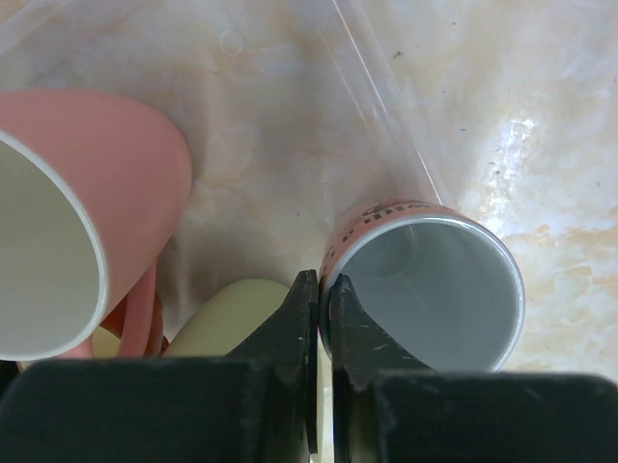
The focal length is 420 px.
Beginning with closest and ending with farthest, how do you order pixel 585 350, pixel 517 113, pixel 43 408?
pixel 43 408 < pixel 517 113 < pixel 585 350

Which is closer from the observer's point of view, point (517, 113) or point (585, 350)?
point (517, 113)

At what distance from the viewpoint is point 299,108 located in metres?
0.200

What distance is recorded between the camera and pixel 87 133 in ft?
0.433

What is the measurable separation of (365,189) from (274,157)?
4.9 centimetres

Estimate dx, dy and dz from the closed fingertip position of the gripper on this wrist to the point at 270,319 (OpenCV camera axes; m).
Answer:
(-0.014, 0.001, -0.052)

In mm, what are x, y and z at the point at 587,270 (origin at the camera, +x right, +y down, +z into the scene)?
(154, 22, 223)

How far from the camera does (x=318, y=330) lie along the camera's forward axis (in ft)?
0.303

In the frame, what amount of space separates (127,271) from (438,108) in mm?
151

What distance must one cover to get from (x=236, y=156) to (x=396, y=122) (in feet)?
0.267

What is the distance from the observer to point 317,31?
0.608 ft

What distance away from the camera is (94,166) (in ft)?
0.412

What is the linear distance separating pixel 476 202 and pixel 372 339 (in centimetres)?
15.0

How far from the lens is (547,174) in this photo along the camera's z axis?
203 mm

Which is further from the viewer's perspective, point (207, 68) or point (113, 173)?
point (207, 68)

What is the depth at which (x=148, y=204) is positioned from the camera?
14.9cm

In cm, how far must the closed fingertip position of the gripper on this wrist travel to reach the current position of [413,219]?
4.3

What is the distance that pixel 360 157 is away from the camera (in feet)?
0.680

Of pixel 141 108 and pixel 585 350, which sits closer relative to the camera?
pixel 141 108

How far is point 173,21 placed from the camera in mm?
189

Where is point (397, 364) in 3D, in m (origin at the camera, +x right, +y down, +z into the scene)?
(0.016, 0.024, 0.075)

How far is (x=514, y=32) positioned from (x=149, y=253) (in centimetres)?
17.8

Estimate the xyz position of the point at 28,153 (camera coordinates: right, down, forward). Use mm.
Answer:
(-72, -20, 109)

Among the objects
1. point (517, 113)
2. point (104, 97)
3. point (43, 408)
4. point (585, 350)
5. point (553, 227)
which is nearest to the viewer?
point (43, 408)

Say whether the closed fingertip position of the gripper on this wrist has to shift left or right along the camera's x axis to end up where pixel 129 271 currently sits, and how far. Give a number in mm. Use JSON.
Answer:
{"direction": "left", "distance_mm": 64}

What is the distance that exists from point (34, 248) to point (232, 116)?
101 millimetres

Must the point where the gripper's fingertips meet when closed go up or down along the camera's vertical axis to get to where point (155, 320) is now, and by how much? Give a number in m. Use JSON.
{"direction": "down", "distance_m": 0.029}
